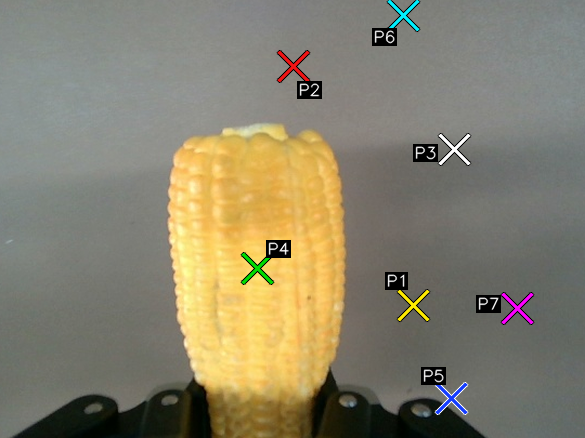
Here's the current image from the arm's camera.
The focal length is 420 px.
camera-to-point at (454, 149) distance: 0.242 meters
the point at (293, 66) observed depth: 0.235 meters
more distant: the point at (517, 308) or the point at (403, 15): The point at (517, 308)
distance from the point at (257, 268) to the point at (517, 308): 0.224 meters
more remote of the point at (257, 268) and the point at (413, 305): The point at (413, 305)
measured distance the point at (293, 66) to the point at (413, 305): 0.163 meters
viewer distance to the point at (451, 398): 0.280 meters
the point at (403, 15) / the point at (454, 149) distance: 0.080 meters
